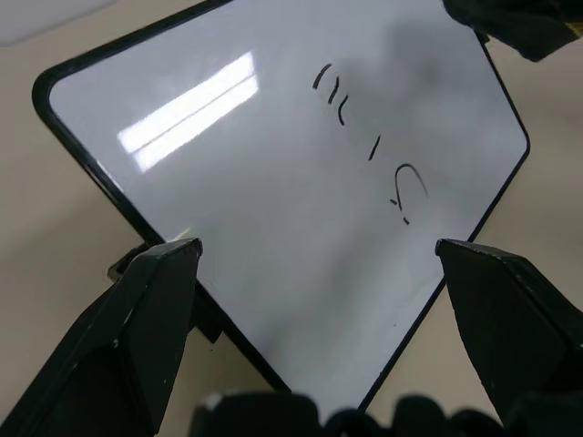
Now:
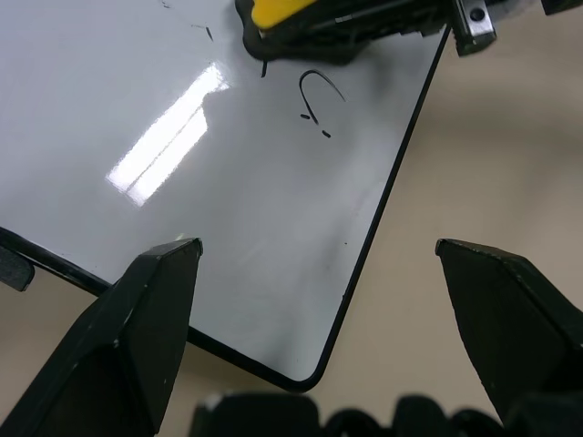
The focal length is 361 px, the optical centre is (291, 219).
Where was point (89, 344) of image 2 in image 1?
on the gripper
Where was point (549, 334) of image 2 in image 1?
on the gripper
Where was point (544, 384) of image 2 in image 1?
on the gripper
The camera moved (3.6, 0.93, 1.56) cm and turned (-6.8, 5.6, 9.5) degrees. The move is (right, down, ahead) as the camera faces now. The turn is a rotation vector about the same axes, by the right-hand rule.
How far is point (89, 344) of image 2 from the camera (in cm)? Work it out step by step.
In image 1: it moves with the camera, so can't triangulate
Depth by eye ≈ 5.7 cm
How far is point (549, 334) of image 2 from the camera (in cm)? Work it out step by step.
In image 1: it moves with the camera, so can't triangulate
Depth by eye ≈ 6.2 cm
